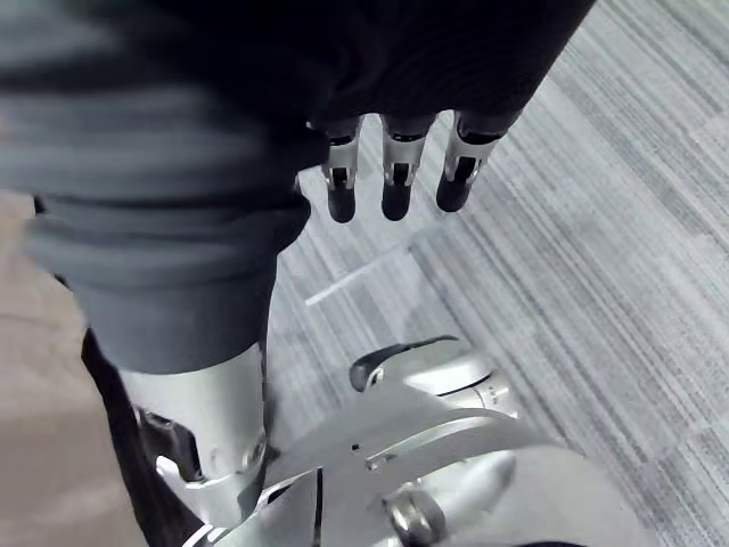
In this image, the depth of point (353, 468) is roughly 17.0 cm.
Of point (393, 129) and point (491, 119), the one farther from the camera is point (393, 129).
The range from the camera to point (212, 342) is 6.6 cm.
